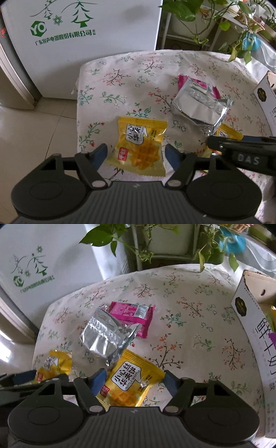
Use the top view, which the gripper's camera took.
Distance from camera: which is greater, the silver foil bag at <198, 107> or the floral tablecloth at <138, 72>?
The floral tablecloth, by depth.
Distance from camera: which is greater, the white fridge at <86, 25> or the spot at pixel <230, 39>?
The spot at pixel <230, 39>, by depth.
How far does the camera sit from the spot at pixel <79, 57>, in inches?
About 13.2 inches from the camera.
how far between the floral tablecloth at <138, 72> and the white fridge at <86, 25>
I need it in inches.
That's roughly 7.3 inches.
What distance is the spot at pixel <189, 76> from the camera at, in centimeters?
Depth: 26.3 centimeters.
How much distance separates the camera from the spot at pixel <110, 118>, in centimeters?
The spot at pixel <110, 118> sits about 19.3 centimeters away.
